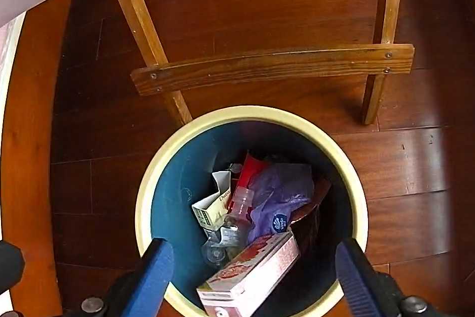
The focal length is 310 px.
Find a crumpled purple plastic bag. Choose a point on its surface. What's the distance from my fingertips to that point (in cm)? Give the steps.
Where the fingertips would meet: at (257, 244), depth ≈ 12.9 cm
Crumpled purple plastic bag: at (281, 190), depth ≈ 44.7 cm
Forward = object depth − fingertip depth = 44.7 − 12.9 = 31.8 cm
Right of the fingertips ≈ 3.8 cm
Down from the fingertips ≈ 1.0 cm
Distance = √(forward² + right² + down²) = √(31.8² + 3.8² + 1.0²) = 32.0 cm
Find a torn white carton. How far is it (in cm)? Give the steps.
Pixel: (211, 208)
Edge pixels: (200, 225), (230, 177)
Size in pixels = √((230 − 200)² + (225 − 177)²) = 57 px
Actual size ≈ 8.8 cm
Distance = focal length × actual size ÷ size in pixels = 310 × 8.8 ÷ 57 = 47.9 cm
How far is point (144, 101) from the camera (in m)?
0.659
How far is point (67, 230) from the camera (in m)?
0.646
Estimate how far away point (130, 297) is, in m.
0.084
